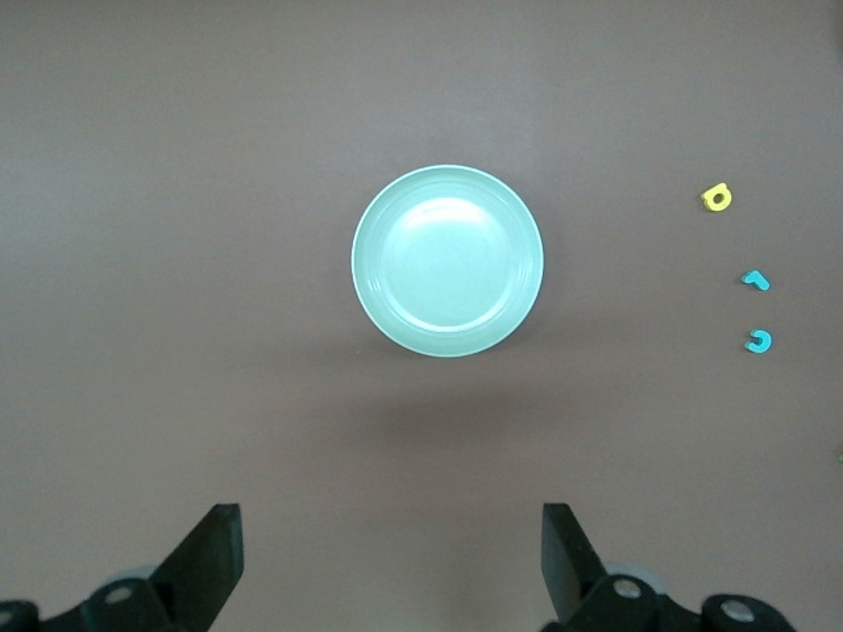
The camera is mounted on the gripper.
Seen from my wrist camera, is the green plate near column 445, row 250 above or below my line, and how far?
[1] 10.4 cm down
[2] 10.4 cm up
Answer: [2]
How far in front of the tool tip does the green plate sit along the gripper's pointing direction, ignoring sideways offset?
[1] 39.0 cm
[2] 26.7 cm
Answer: [1]
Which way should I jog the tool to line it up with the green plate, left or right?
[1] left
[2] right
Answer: [2]
